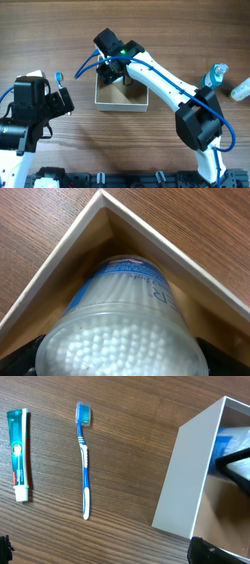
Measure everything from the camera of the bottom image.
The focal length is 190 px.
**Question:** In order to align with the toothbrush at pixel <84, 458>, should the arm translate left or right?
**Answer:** left

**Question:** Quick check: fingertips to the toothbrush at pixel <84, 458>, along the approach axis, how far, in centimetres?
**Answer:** 21

